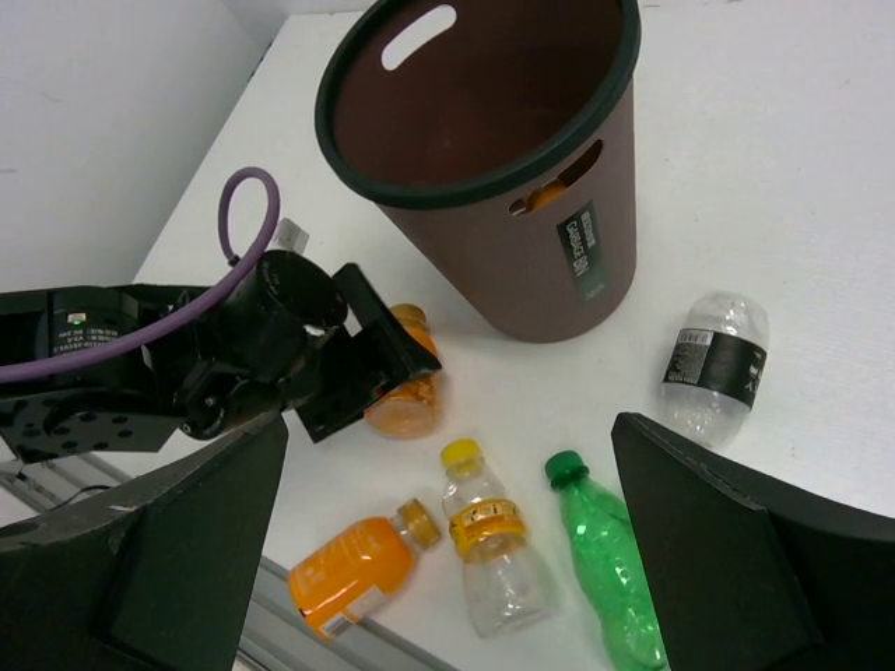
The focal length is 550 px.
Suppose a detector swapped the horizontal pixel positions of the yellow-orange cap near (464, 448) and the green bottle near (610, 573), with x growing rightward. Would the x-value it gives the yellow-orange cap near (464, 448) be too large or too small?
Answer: too large
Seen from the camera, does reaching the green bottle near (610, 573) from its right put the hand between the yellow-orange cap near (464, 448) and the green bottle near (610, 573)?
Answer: no
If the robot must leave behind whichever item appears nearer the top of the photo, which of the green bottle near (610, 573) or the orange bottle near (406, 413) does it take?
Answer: the green bottle
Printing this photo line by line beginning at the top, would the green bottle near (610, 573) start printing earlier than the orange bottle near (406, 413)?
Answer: no
